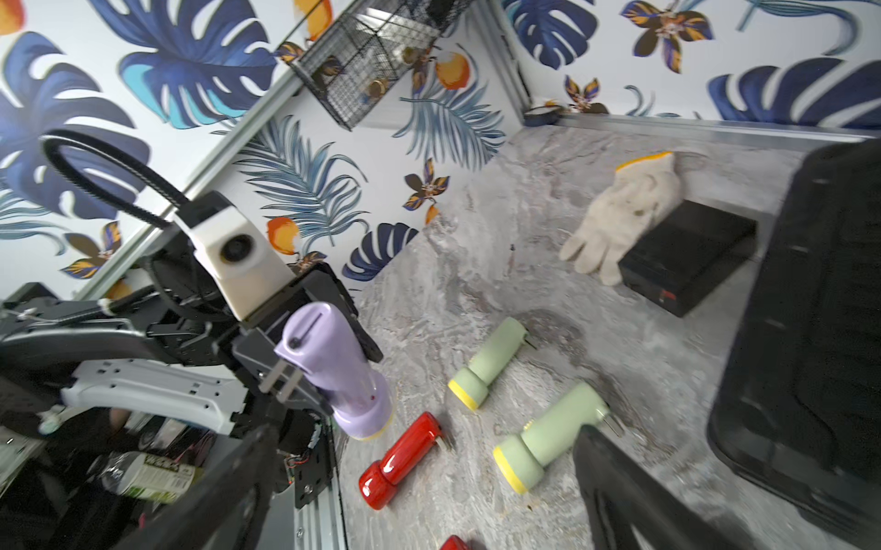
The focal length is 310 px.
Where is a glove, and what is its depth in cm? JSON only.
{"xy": [644, 195], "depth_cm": 40.9}
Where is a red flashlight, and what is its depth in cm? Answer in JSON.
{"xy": [383, 474], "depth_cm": 38.8}
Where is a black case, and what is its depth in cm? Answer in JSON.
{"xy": [695, 247], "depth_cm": 31.3}
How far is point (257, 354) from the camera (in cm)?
21.4
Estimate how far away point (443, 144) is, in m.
0.76
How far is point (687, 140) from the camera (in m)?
0.45
